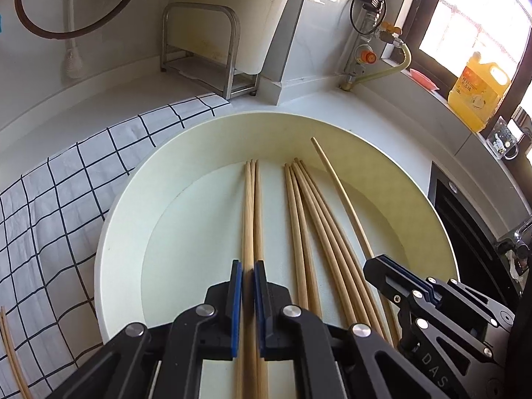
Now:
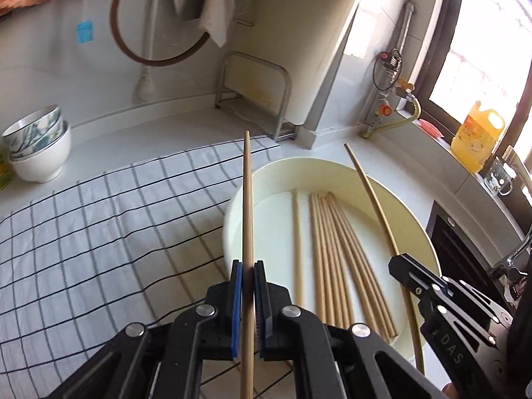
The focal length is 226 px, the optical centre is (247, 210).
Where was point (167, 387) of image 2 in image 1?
on the gripper
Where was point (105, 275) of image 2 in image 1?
[24, 304]
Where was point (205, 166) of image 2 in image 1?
[131, 143]
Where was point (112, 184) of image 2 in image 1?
[29, 188]
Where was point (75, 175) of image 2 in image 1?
[3, 182]
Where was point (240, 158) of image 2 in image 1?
[175, 125]
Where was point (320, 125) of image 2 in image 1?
[286, 74]
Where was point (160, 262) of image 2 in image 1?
[70, 284]
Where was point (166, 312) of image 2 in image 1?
[81, 351]
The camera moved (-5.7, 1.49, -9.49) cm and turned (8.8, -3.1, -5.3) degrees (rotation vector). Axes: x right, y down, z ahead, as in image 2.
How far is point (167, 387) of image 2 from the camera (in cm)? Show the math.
Same point in image 1: it moves with the camera, so can't triangulate
Depth by eye: about 4.1 cm
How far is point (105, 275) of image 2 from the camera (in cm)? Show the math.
Same point in image 1: (24, 304)
Lens distortion: too large to triangulate
Depth by eye: about 21.3 cm
